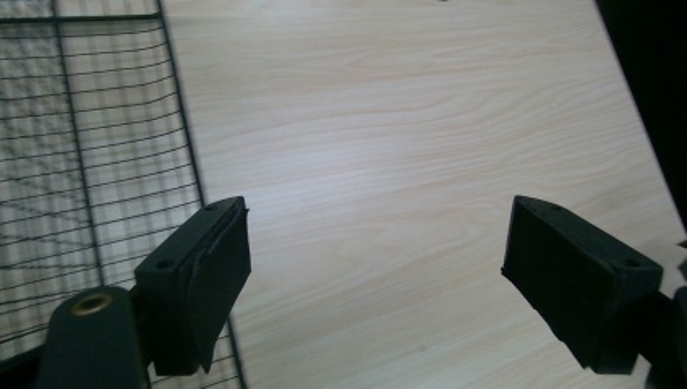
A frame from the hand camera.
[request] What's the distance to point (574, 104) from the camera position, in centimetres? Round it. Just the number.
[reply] 42
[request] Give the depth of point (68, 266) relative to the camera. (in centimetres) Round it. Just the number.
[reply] 25
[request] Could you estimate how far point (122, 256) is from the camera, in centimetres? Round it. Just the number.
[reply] 26
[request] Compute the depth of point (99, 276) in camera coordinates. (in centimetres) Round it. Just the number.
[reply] 25
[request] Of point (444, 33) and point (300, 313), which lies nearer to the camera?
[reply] point (300, 313)
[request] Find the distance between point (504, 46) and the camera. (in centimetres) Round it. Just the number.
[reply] 40
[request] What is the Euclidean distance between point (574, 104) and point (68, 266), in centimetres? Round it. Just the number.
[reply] 53
